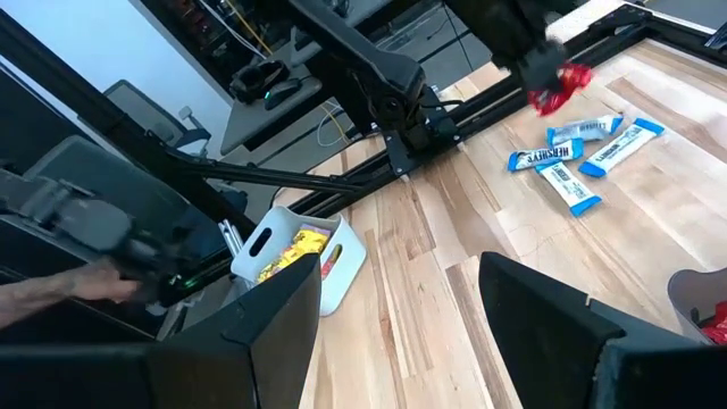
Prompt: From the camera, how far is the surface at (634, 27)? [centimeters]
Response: About 54.5 centimeters.

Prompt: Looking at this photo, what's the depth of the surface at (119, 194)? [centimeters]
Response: It's roughly 166.1 centimeters from the lens.

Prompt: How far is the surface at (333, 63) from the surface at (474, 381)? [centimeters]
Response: Around 82.1 centimeters.

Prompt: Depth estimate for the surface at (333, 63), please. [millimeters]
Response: Around 952 millimeters.

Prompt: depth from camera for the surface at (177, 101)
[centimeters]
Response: Somewhere near 313.4 centimeters.

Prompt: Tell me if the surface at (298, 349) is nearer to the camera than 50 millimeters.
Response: No.

